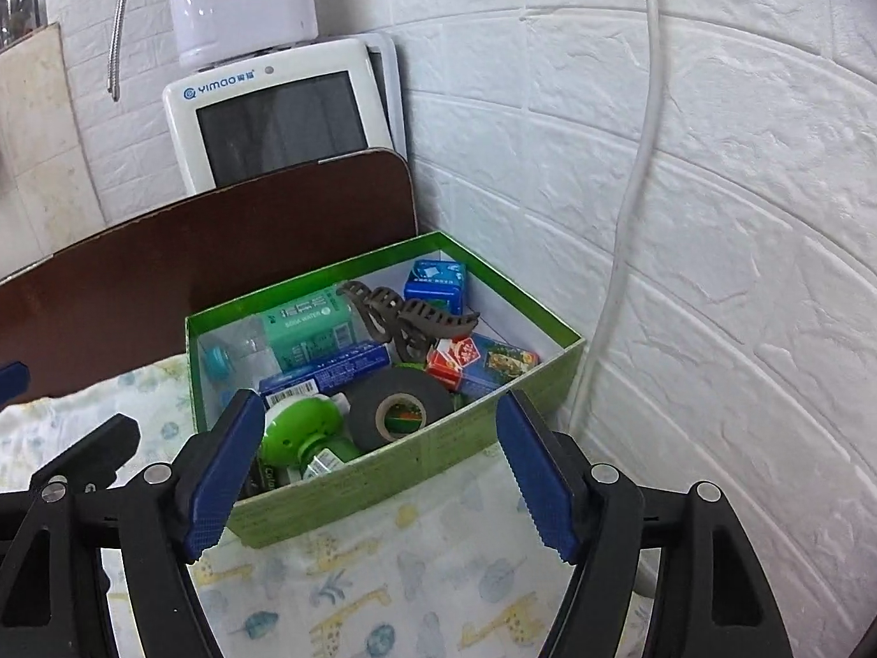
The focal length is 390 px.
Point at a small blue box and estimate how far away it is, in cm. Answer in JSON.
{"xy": [438, 282], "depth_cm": 35.7}
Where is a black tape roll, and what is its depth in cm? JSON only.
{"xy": [389, 389], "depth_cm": 28.0}
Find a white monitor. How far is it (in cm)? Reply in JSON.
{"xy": [247, 118], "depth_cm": 34.1}
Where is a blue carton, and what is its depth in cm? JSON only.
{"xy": [328, 374], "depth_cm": 29.9}
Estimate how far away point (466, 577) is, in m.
0.191
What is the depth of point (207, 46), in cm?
31.7
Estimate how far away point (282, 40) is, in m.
0.348
